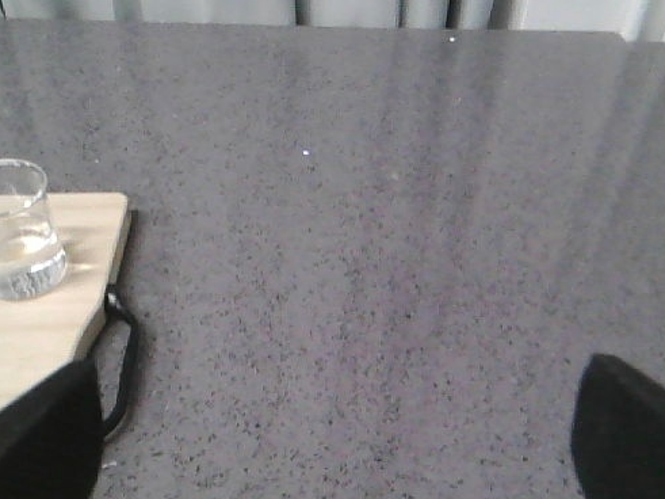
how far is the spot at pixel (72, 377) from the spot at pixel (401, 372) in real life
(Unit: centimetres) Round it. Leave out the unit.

26

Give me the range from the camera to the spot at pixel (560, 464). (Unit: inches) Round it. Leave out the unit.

12

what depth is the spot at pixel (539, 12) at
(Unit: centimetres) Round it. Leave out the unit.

70

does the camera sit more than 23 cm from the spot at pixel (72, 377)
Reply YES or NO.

NO

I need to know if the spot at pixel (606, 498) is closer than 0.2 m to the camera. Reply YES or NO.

YES

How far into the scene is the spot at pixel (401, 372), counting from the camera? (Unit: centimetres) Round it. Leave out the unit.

35

